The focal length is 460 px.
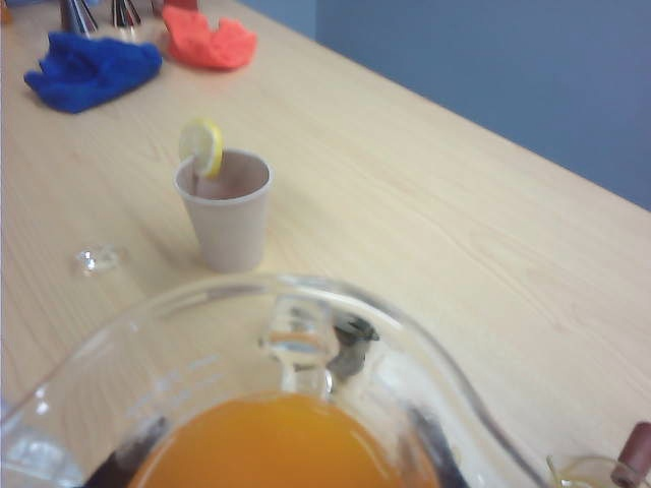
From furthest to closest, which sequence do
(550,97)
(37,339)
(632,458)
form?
1. (550,97)
2. (37,339)
3. (632,458)

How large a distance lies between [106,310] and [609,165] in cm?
166.6

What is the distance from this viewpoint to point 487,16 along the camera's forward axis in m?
1.69

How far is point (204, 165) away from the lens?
14.89 inches

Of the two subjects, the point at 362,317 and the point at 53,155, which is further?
the point at 53,155

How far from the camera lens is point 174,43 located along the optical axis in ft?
2.32

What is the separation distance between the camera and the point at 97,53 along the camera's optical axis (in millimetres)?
634

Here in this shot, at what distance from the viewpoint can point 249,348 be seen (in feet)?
1.17

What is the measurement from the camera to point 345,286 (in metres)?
0.41

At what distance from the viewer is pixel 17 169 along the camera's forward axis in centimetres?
50.8

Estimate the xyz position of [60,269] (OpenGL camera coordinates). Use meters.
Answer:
(-0.238, -0.024, -0.408)

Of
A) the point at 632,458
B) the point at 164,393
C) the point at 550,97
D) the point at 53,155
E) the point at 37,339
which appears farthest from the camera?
the point at 550,97

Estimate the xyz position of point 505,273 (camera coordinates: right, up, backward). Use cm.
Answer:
(16.4, -3.0, -43.9)

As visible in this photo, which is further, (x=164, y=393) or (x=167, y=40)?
(x=167, y=40)

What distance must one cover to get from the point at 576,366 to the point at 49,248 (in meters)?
0.47

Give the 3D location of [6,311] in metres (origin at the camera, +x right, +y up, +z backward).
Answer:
(-0.262, -0.056, -0.374)

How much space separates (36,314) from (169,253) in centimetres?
11.4

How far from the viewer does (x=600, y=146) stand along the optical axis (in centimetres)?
156.9

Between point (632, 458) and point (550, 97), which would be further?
point (550, 97)

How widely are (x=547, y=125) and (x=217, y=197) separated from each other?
5.227 ft

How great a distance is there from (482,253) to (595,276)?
0.347 feet

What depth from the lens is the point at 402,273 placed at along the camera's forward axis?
0.43 m

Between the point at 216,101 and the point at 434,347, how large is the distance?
46.1 centimetres
